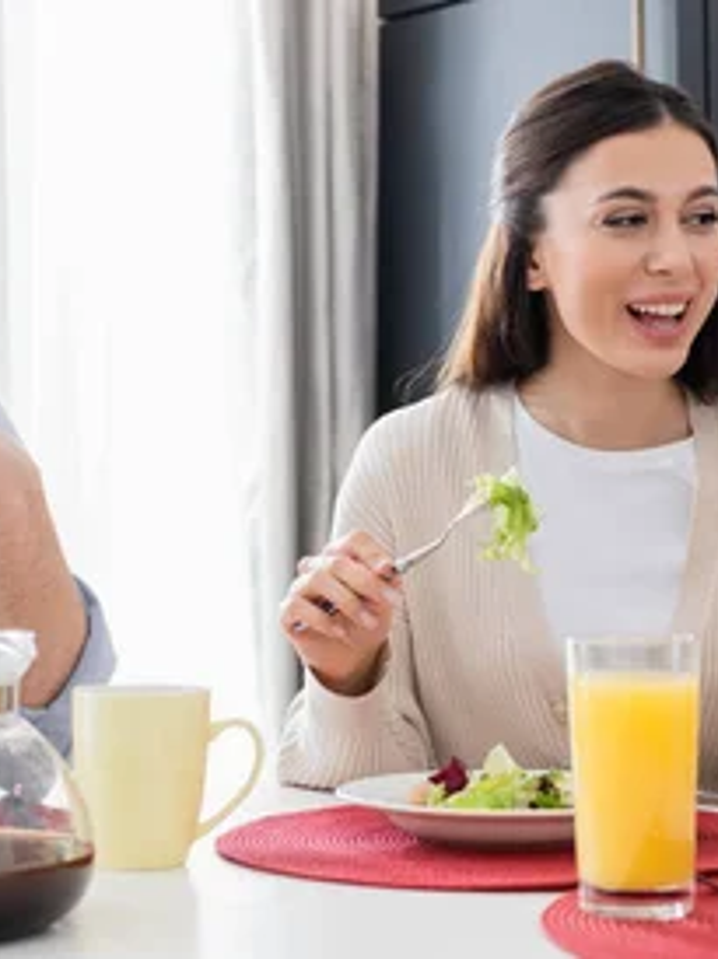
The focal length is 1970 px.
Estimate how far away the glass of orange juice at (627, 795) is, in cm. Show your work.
Opposite edges: (634, 636), (634, 920)
Real size ≈ 14.6 cm
Size in the image = 920 - 636 = 284 px
Depth = focal length × real size / size in the image = 1970 × 14.6 / 284 = 101.3 cm
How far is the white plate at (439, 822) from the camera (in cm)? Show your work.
Opposite edges: (339, 788), (572, 842)
Real size ≈ 14.4 cm
Size in the image = √((572 - 339)² + (842 - 788)²) = 239 px
Depth = focal length × real size / size in the image = 1970 × 14.4 / 239 = 118.7 cm
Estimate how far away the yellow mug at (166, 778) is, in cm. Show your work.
Opposite edges: (71, 767), (264, 767)
Real size ≈ 11.6 cm
Size in the image = 264 - 71 = 193 px
Depth = focal length × real size / size in the image = 1970 × 11.6 / 193 = 118.4 cm
